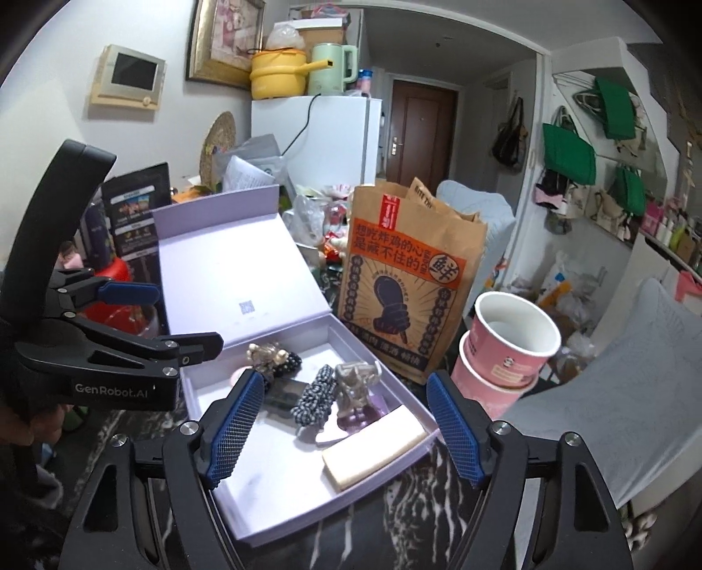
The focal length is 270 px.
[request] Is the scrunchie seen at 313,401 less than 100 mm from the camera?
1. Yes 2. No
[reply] 2
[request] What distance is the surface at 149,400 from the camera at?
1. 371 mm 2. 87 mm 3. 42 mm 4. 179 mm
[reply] 2
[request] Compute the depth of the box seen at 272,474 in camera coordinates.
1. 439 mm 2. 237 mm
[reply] 2
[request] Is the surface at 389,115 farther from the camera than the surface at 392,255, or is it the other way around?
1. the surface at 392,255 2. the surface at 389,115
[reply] 2
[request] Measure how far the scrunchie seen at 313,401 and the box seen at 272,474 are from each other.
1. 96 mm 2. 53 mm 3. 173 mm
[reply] 1
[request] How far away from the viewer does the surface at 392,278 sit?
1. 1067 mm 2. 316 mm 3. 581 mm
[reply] 2
